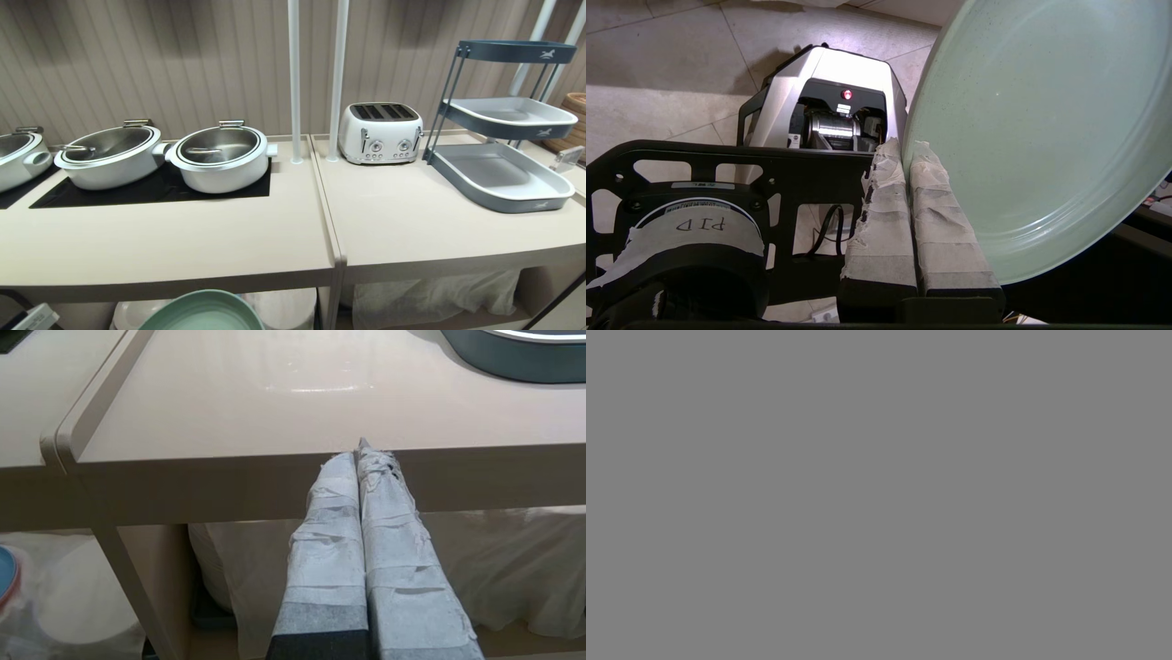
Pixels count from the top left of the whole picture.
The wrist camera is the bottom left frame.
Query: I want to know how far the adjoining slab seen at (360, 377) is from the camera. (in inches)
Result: ~21.3 inches
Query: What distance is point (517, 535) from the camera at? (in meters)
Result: ~0.673 meters
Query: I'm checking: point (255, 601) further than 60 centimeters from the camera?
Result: yes
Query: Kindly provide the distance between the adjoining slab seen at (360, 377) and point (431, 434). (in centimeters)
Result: ~14.9 centimeters
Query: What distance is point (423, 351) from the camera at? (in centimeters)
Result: ~58.8 centimeters
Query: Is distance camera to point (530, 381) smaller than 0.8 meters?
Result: yes
